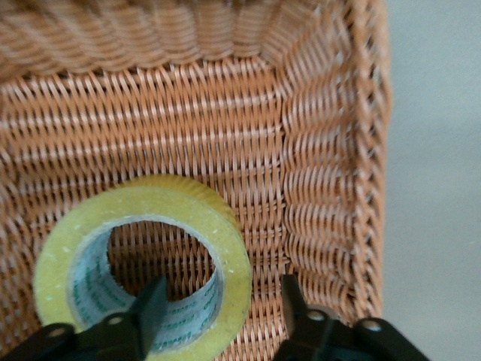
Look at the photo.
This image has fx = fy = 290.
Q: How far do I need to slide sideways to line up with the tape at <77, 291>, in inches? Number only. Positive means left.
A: 3.1
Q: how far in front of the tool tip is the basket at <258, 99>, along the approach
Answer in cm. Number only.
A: 3.3
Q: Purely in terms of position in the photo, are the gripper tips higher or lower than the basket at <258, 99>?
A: lower
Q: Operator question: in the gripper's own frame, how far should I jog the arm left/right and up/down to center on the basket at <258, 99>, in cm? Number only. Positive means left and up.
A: [-2.1, 10.9]
